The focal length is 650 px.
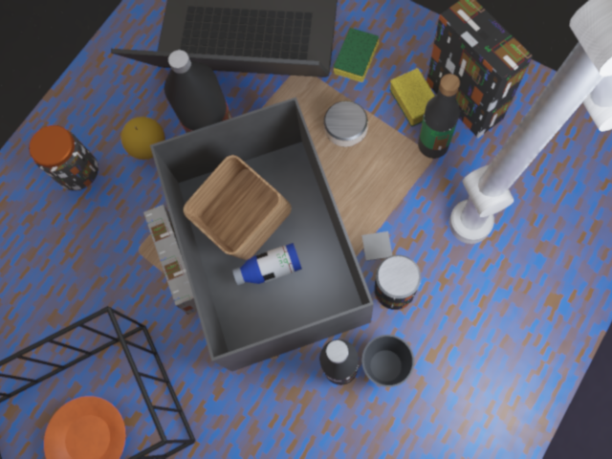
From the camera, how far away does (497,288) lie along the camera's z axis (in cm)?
116.2

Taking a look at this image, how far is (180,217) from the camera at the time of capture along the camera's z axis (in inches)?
44.70

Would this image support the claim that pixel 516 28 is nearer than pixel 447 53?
No

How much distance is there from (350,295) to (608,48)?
64.9cm

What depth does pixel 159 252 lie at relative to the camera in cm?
113.4

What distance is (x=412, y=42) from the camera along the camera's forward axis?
52.19 inches

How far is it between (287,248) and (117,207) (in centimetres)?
35.3

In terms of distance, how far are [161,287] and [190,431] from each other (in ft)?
0.87

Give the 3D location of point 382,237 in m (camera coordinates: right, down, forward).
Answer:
(0.142, 0.015, 1.200)

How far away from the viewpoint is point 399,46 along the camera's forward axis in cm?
132.5

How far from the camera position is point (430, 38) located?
4.348 feet

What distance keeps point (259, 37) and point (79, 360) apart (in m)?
0.72

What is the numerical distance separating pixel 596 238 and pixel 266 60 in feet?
2.20

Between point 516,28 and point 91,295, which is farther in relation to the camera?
point 516,28

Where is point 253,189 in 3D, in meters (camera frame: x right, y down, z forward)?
(-0.094, -0.072, 1.180)

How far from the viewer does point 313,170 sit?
1.24 m

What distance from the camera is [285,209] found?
1.13 meters

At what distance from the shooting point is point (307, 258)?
3.935 feet

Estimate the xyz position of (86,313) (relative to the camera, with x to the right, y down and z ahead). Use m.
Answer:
(-0.401, 0.153, 1.203)

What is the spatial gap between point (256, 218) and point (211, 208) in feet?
0.28
